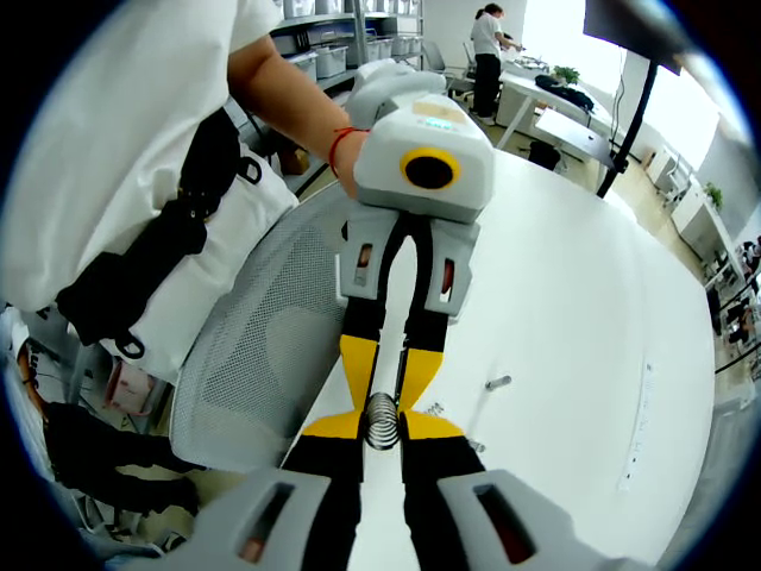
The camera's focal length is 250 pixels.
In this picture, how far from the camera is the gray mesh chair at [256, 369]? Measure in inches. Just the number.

11.3

